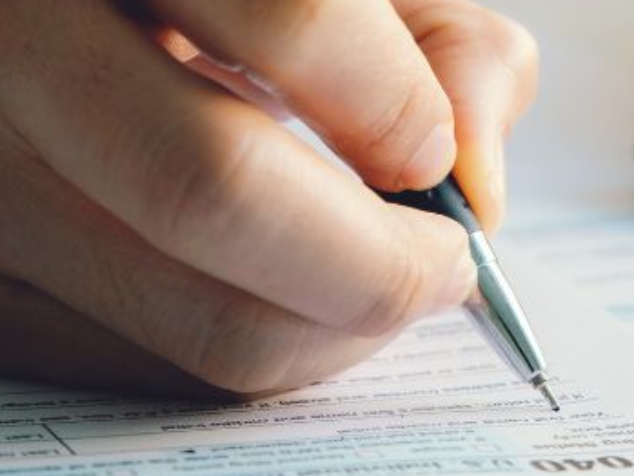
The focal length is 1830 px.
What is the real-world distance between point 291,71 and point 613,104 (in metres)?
0.27

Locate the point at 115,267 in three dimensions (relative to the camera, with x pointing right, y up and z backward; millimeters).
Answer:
(-29, -4, -270)

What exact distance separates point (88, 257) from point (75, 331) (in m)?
0.02

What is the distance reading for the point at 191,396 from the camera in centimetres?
29

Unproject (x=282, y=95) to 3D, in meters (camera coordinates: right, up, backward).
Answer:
(0.00, 0.02, -0.26)

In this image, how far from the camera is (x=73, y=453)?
0.26 meters

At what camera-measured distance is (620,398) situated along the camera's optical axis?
0.93ft

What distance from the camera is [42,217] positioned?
0.90 ft

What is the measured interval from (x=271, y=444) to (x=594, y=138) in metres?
0.23

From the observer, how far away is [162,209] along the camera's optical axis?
250mm

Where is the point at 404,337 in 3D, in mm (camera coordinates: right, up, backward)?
(15, -17, -320)

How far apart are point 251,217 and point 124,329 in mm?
39

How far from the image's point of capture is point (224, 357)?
27 cm

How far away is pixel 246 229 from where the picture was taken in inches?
9.7

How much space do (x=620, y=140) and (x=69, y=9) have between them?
0.79ft

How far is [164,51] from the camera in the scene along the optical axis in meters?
0.25

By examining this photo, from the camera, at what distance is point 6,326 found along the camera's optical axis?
0.29 meters
